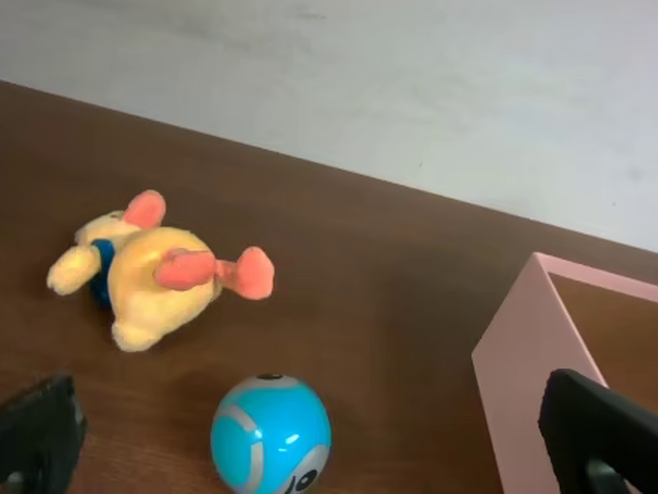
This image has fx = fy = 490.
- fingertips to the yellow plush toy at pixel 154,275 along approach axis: 14.7 centimeters.
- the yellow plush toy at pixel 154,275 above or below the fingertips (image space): Above.
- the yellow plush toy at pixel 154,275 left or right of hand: Left.
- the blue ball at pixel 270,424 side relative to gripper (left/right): Left.
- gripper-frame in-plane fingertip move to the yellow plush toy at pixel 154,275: Left by 8.6 centimeters, then down by 6.4 centimeters.
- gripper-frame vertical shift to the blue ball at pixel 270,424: Down by 10.2 centimeters.
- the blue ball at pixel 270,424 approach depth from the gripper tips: 8.4 centimeters.
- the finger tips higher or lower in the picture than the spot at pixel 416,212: Lower.
